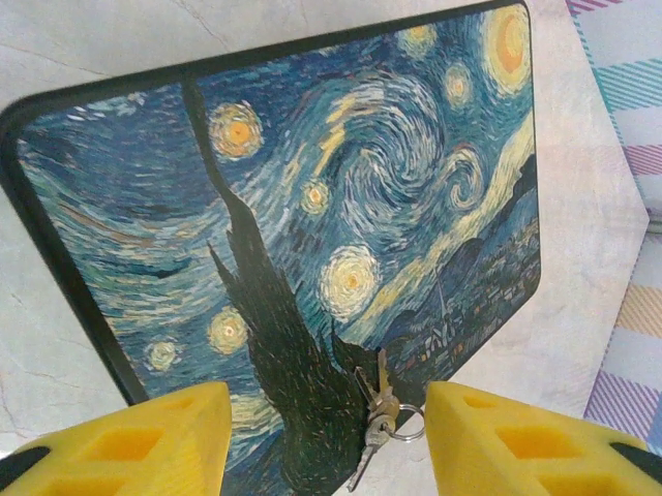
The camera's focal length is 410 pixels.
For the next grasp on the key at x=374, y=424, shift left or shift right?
It's right for the key at x=374, y=424.
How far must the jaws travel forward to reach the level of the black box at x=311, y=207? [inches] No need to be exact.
About 3 in, forward only.
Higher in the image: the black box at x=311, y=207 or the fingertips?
In the image, the black box at x=311, y=207 appears higher than the fingertips.
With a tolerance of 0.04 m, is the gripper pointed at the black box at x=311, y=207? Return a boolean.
True
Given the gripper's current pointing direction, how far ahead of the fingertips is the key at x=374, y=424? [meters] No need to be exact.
0.06 m or so.
